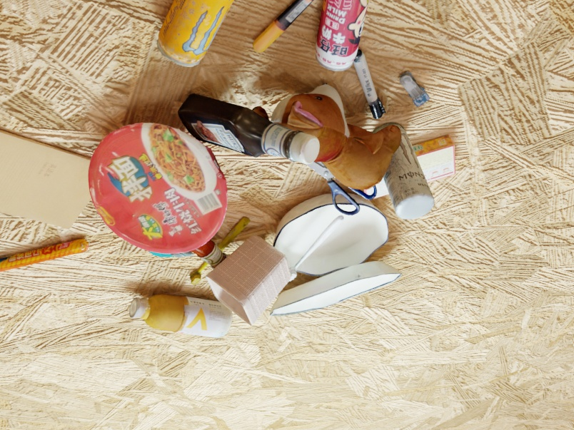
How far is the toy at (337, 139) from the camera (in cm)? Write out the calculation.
Edges: (279, 102), (388, 168)
True size parallel to the image plane ≈ 17.4 cm
Apparent size = √((388 − 279)² + (168 − 102)²) = 127 px
Focal length ≈ 660 px
Distance = focal length × true size / apparent size = 660 × 17.4 / 127 = 90.4 cm
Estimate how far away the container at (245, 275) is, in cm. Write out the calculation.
Edges: (277, 250), (225, 306)
True size parallel to the image plane ≈ 12.7 cm
Apparent size = √((277 − 225)² + (306 − 250)²) = 76 px
Distance = focal length × true size / apparent size = 660 × 12.7 / 76 = 110.3 cm
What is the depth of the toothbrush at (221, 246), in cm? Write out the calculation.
Edges: (246, 217), (190, 282)
True size parallel to the image plane ≈ 14.8 cm
Apparent size = √((246 − 190)² + (282 − 217)²) = 86 px
Distance = focal length × true size / apparent size = 660 × 14.8 / 86 = 113.6 cm
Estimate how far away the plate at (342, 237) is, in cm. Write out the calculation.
Edges: (276, 249), (384, 215)
True size parallel to the image plane ≈ 19.7 cm
Apparent size = √((384 − 276)² + (249 − 215)²) = 113 px
Distance = focal length × true size / apparent size = 660 × 19.7 / 113 = 115.1 cm
